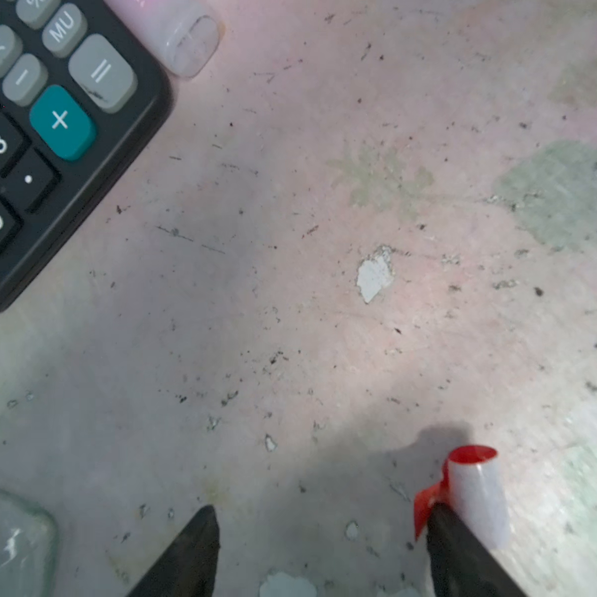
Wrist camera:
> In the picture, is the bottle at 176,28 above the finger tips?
yes
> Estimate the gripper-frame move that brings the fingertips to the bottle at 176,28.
2.1 inches left, 4.8 inches up, 3.5 inches forward
